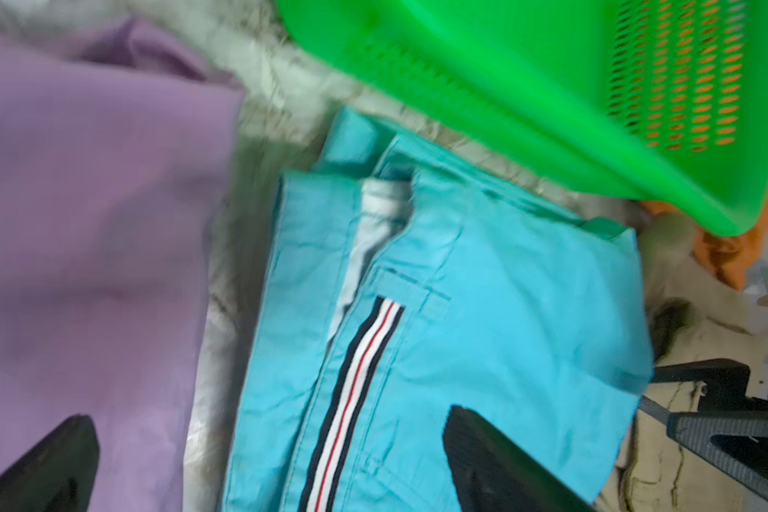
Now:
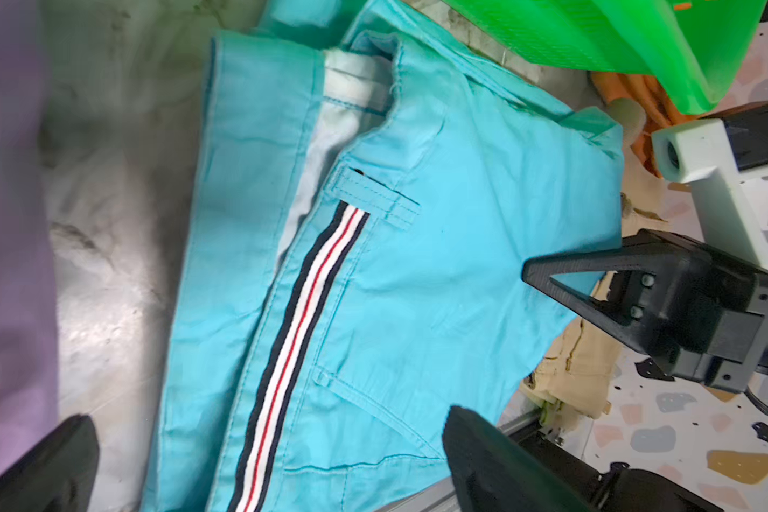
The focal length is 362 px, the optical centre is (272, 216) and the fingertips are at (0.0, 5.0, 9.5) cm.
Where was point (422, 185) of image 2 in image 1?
[450, 282]
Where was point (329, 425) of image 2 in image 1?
out of view
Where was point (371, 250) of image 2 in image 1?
[409, 340]
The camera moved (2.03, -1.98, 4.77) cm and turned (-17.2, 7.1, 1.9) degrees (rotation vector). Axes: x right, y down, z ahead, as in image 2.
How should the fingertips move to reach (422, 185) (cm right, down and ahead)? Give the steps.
Same point in image 1: (450, 282)
Lens distortion: small, but non-square pixels can throw off triangulation
Estimated depth ≈ 16.9 cm
Right of the camera = (x - centre x) * depth / focal length = (422 - 272) * 16.9 / 362 = 7.0 cm
Down from the camera = (y - centre y) * depth / focal length = (185 - 216) * 16.9 / 362 = -1.4 cm
Offset = (right, down, depth) - fingertips = (7.0, -1.4, 16.9) - (0.0, 5.0, 9.5) = (7.0, -6.4, 7.4) cm
Between the fingers? no
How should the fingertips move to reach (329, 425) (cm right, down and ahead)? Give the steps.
Same point in image 1: out of view, so can't triangulate
Estimated depth ≈ 18.5 cm
Right of the camera ≈ 2.9 cm
Down from the camera ≈ 10.0 cm
Offset = (right, down, depth) - fingertips = (2.9, 10.0, 18.5) - (0.0, 5.0, 9.5) = (2.9, 5.0, 9.0) cm
Between the fingers? no
